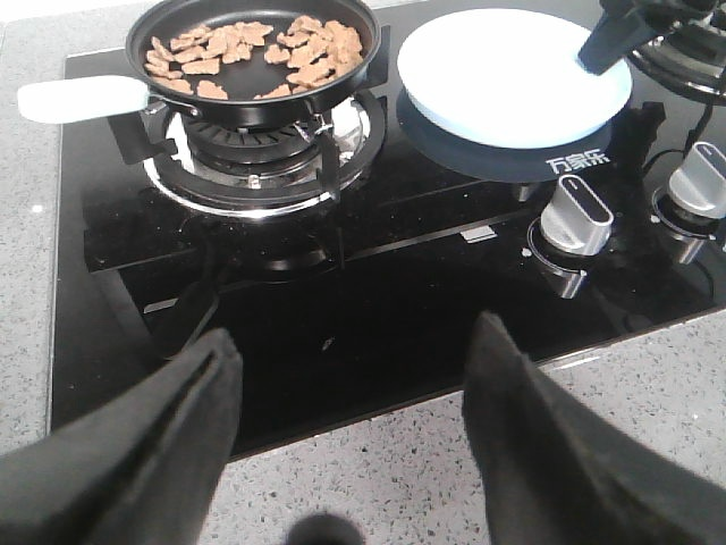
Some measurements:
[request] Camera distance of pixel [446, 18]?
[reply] 20.0 inches
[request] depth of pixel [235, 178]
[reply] 15.1 inches
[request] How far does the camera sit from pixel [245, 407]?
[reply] 11.3 inches
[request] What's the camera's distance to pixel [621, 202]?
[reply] 15.0 inches
